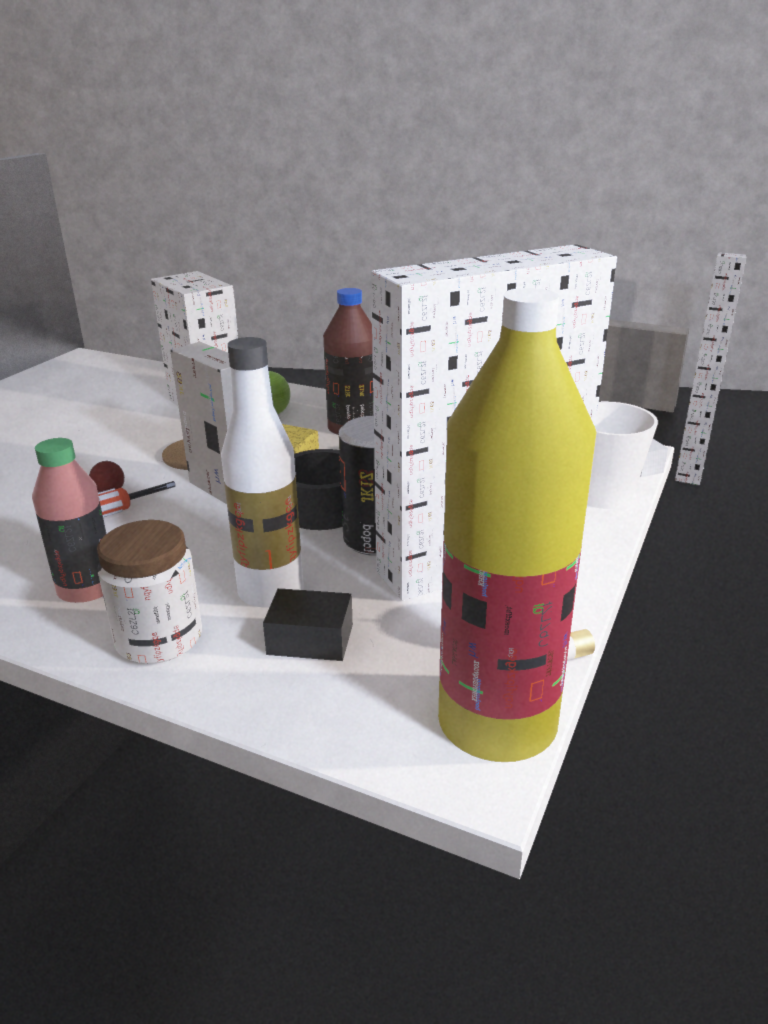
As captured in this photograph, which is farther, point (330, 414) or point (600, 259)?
point (330, 414)

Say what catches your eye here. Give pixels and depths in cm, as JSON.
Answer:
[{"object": "bottle", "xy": [513, 538], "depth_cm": 47.5}]

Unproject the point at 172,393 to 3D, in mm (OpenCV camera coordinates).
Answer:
(-291, -163, 1128)

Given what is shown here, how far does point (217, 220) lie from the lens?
10.948 ft

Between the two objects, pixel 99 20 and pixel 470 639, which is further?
pixel 99 20

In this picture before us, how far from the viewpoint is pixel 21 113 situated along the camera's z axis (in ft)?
10.68

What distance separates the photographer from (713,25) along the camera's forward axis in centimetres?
274.0

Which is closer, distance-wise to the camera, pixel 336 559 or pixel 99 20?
pixel 336 559

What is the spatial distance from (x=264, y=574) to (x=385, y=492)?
12.6 centimetres

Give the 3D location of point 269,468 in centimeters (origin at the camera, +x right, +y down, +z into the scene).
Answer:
(-9.2, -3.5, 65.8)

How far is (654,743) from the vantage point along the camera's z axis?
1.66 metres

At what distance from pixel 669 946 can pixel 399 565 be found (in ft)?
3.16

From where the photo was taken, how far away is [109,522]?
0.85 meters

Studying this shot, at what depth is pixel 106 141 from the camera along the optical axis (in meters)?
3.25

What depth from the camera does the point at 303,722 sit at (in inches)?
23.64

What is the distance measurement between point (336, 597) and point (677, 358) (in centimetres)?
267.7

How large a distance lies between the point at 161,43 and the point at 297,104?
54.7 cm

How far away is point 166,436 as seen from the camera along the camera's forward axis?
3.417 ft
